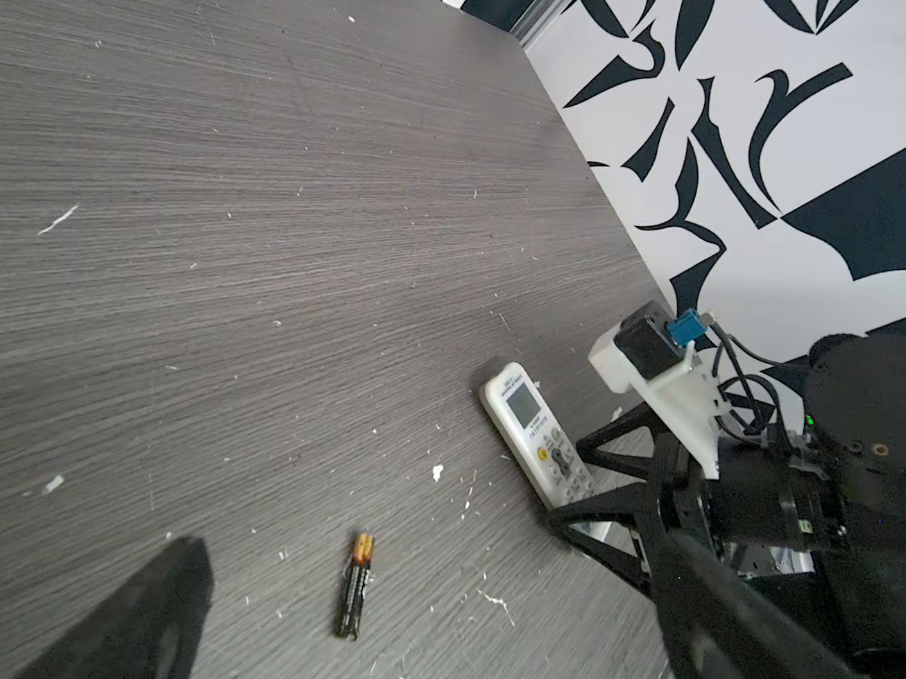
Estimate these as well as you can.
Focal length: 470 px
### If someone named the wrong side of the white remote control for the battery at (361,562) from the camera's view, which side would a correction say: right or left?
left

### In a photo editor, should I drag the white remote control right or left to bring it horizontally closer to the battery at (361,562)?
left

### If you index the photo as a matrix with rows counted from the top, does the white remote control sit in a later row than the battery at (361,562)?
no

